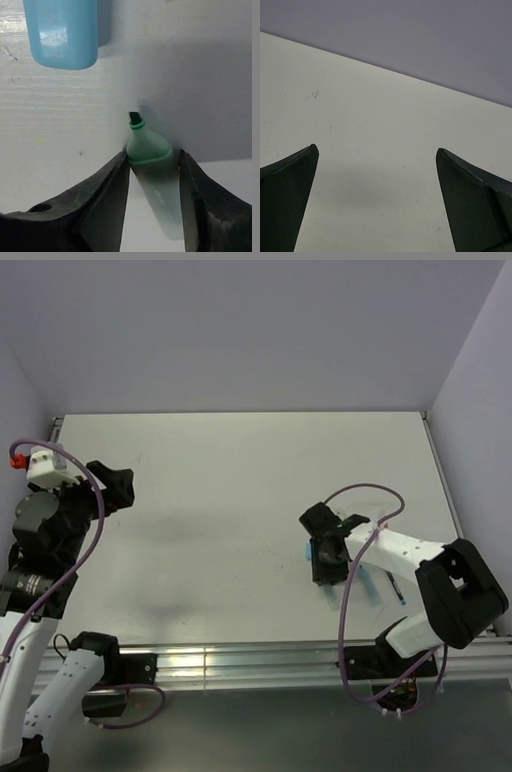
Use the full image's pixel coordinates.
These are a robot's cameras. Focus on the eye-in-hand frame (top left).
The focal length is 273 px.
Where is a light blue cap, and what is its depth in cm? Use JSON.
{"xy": [61, 8], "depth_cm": 8.8}
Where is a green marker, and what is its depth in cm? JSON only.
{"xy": [151, 150], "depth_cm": 13.5}
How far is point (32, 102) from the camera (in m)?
0.127
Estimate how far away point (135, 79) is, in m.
0.120
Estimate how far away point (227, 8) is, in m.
0.102
